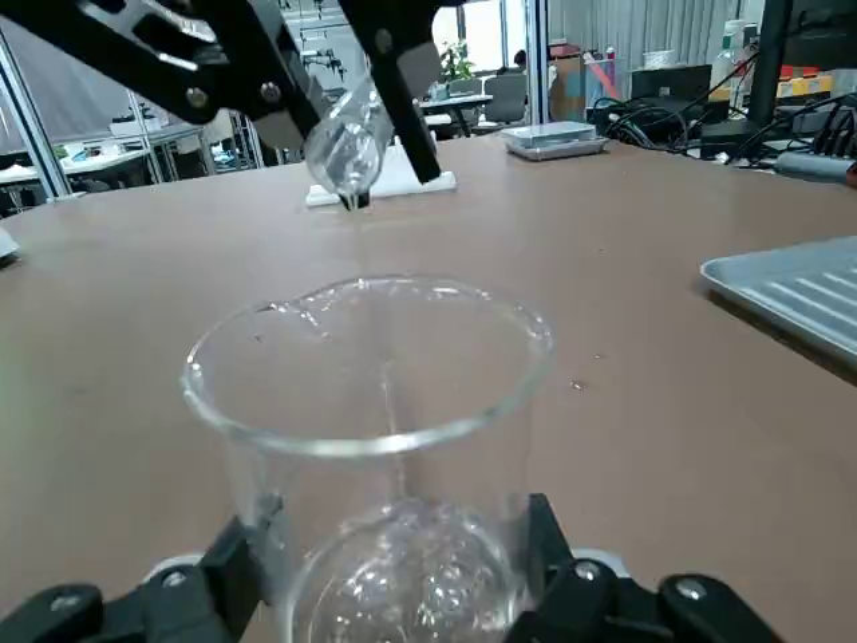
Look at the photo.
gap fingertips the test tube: 12.8 centimeters.
